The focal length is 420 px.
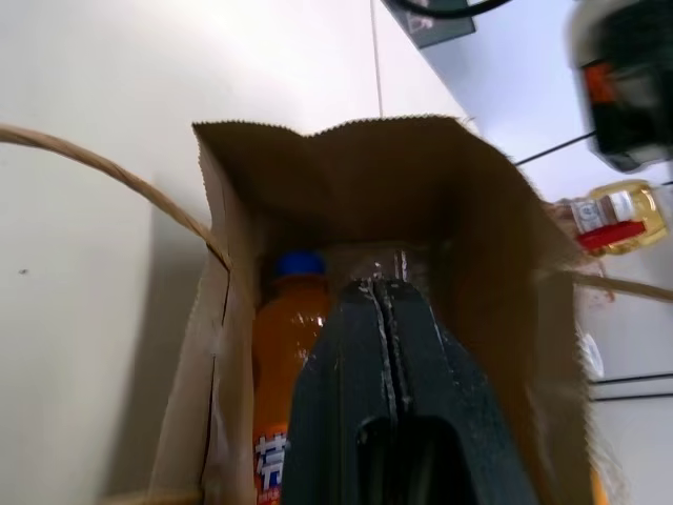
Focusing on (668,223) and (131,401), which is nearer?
(131,401)

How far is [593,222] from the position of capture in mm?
521

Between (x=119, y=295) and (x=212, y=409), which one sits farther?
(x=119, y=295)

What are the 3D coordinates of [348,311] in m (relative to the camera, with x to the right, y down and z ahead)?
(0.003, 0.011, 0.074)

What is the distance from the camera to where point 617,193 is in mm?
504

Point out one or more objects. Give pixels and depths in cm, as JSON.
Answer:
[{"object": "blue cap", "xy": [300, 263], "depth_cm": 18.8}]

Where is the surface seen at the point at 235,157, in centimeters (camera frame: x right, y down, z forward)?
(-3.5, -3.4, 14.7)

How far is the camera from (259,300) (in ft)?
0.624

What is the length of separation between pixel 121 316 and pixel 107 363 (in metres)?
0.020

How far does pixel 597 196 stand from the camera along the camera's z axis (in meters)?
0.517

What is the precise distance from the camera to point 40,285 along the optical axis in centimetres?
15.8

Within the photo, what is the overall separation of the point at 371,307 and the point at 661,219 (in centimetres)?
59.6

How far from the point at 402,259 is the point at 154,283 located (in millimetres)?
119

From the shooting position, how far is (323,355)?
0.068 m

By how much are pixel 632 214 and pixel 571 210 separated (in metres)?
0.066

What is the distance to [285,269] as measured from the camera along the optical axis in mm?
185

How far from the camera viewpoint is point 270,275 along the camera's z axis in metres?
0.193

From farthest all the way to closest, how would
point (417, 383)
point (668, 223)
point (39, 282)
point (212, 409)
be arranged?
point (668, 223) → point (39, 282) → point (212, 409) → point (417, 383)
